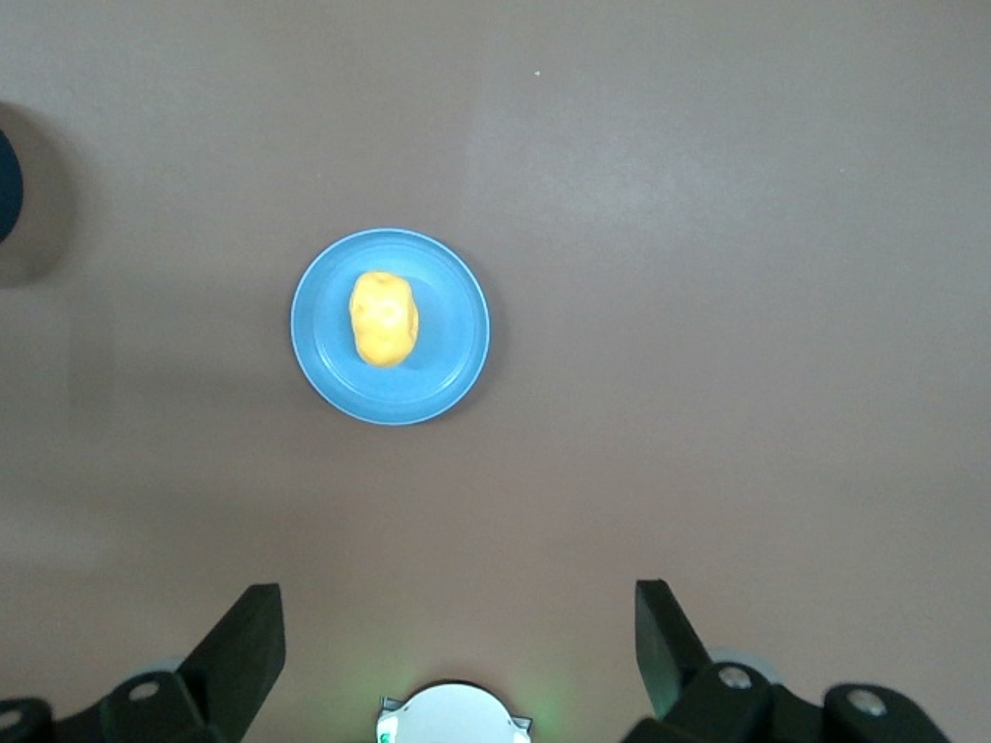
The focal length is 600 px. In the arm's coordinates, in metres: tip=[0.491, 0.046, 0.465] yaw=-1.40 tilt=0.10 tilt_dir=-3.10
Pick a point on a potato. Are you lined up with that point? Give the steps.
Potato: at (383, 321)
Where the gripper would land: (489, 338)
Error right in the picture ≈ -0.097 m
Error up in the picture ≈ 0.022 m
Picture right, in the arm's axes = (cos(yaw), sin(yaw)) = (cos(-1.40), sin(-1.40)) = (0.170, -0.985)
Picture up, in the arm's axes = (-sin(yaw), cos(yaw)) = (0.985, 0.170)
Move = error right × picture right + error up × picture up = -0.097 × (0.170, -0.985) + 0.022 × (0.985, 0.170) = (0.005, 0.099) m
Target = tip + move = (0.491, 0.046) + (0.005, 0.099) = (0.496, 0.145) m
Distance to move = √(0.005² + 0.099²) = 0.099 m
Lined up (within 0.02 m)? 0.099 ≥ 0.02, so no
